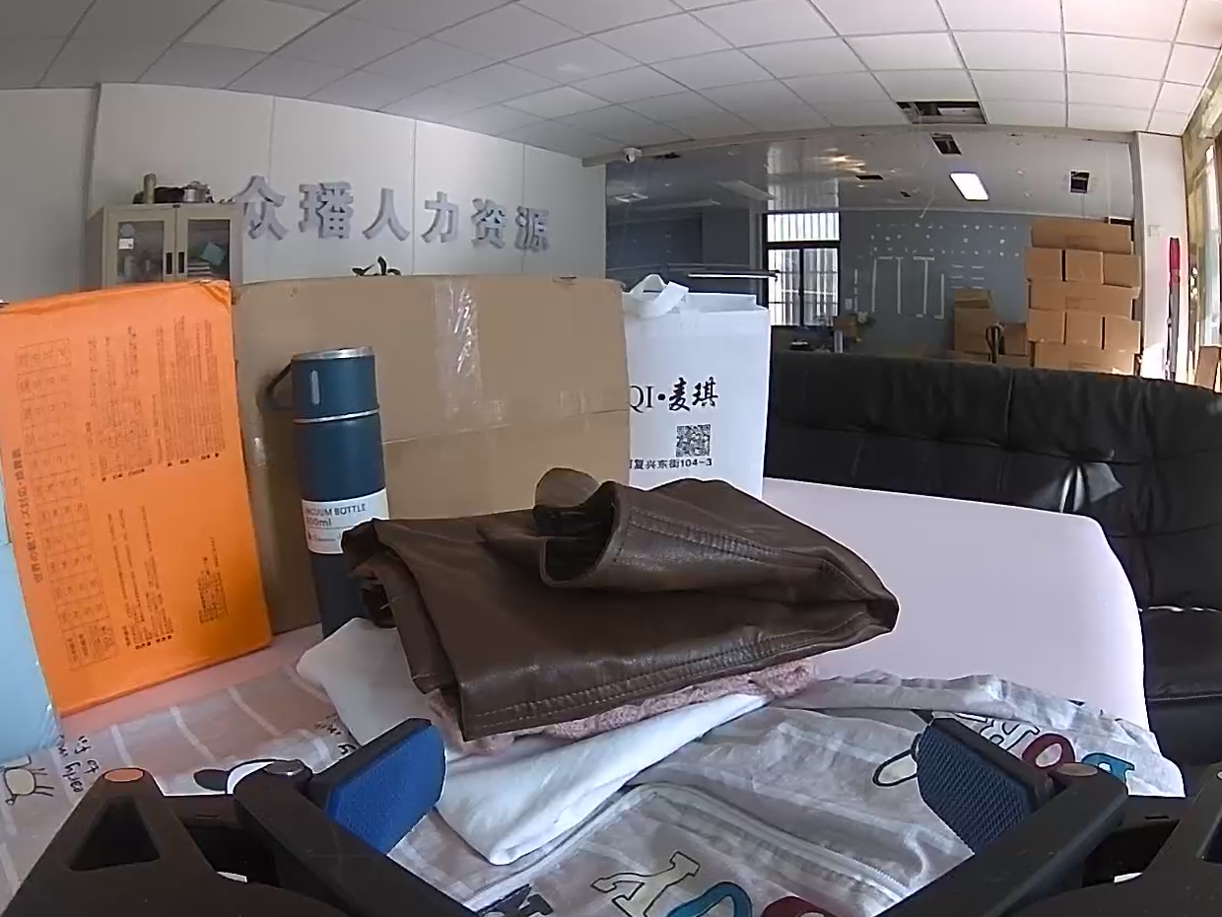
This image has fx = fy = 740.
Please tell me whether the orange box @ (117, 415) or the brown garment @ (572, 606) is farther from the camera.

the orange box

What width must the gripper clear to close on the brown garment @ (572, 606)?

3.8 inches

